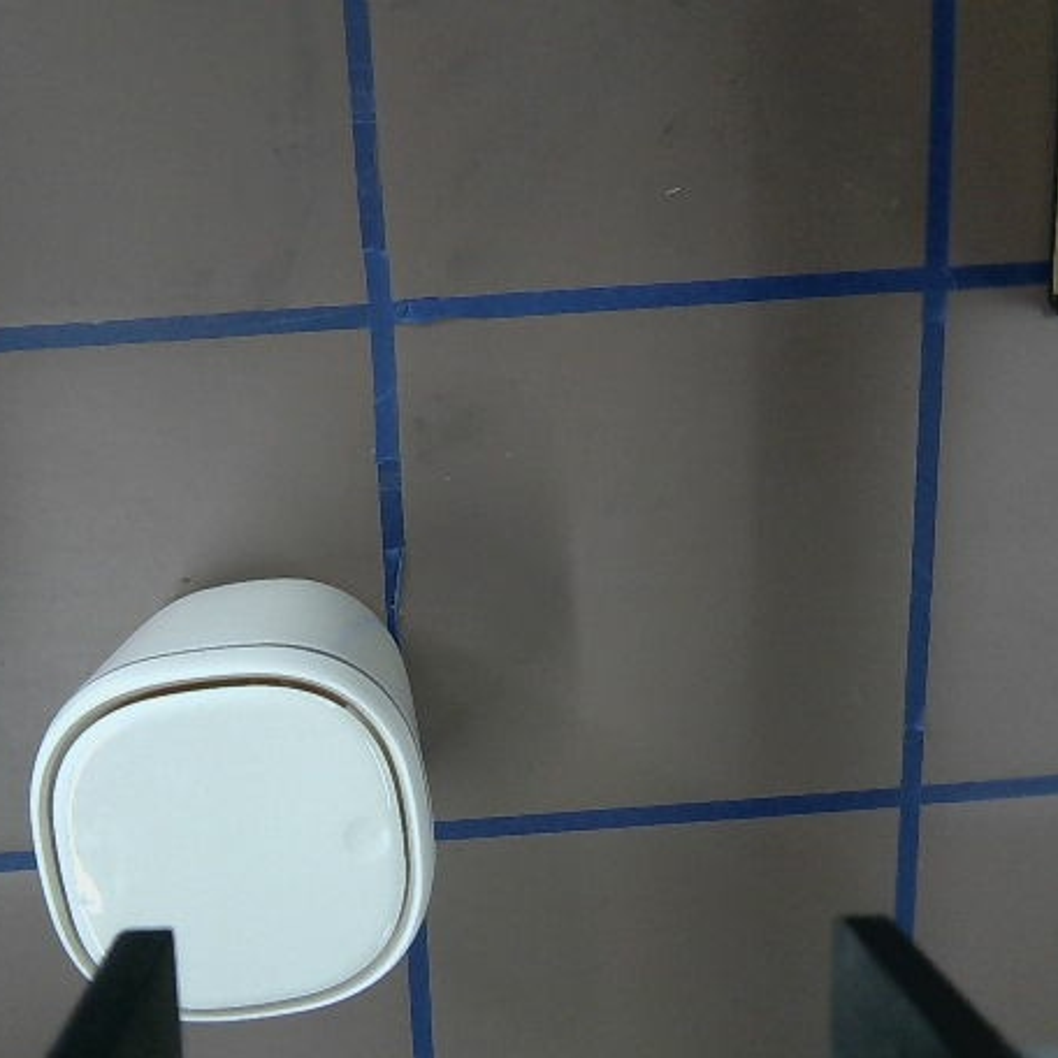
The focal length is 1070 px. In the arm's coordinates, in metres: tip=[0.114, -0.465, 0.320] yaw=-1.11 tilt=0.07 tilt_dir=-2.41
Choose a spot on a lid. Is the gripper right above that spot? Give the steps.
Lid: pixel (223, 813)
Where the gripper would land: (433, 573)
Gap right in the image ~ -0.073 m
Gap up in the image ~ -0.052 m
Image right, in the arm's axes = (cos(yaw), sin(yaw)) = (cos(-1.11), sin(-1.11)) = (0.445, -0.896)
Image up, in the arm's axes = (-sin(yaw), cos(yaw)) = (0.896, 0.445)
Move = gap right * image right + gap up * image up = -0.073 * (0.445, -0.896) + (-0.052) * (0.896, 0.445) = (-0.079, 0.042) m
New position = tip + move = (0.114, -0.465) + (-0.079, 0.042) = (0.035, -0.423) m
Length of the move = sqrt((-0.079)**2 + 0.042**2) = 0.089 m
Lined up (within 0.02 m)? 0.089 >= 0.02, so no
